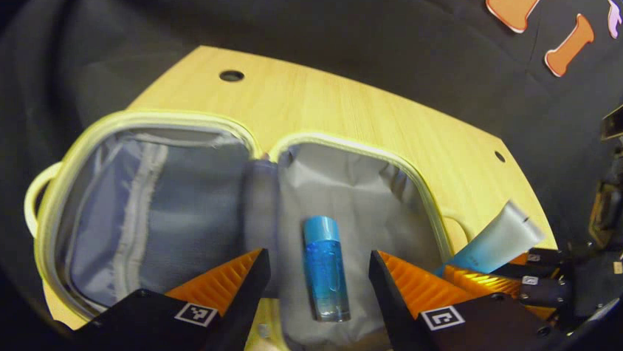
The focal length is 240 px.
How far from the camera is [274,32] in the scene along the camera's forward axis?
47.0cm

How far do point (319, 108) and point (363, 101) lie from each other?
0.148m

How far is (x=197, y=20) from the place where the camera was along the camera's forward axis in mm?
419

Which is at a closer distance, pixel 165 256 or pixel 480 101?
pixel 165 256

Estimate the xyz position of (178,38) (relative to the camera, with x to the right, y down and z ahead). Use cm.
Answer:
(-37.3, -40.9, 46.3)

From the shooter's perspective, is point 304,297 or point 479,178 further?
point 479,178

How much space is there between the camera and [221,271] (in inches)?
4.35

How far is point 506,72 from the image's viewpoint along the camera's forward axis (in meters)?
0.461

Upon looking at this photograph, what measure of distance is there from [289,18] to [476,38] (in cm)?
47.6

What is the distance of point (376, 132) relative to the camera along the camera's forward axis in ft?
1.636

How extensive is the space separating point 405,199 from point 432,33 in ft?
1.496

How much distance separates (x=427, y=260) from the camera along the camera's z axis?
272 mm

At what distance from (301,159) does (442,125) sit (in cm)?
51.7

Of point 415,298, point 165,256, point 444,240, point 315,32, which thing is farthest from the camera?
point 315,32

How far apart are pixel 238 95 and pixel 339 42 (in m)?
0.290

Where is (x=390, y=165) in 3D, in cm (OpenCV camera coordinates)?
(11.8, -1.6, 34.0)

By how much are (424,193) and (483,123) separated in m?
0.647

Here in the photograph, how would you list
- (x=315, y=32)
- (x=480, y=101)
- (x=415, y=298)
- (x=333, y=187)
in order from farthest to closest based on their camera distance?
(x=480, y=101) → (x=315, y=32) → (x=333, y=187) → (x=415, y=298)

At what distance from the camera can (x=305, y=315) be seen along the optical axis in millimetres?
204

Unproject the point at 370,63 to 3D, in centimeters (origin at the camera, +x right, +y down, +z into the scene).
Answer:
(15.4, -33.1, 53.9)

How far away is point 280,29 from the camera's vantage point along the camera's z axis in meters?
0.463

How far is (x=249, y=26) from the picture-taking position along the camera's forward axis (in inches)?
17.86

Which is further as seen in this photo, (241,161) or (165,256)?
(241,161)
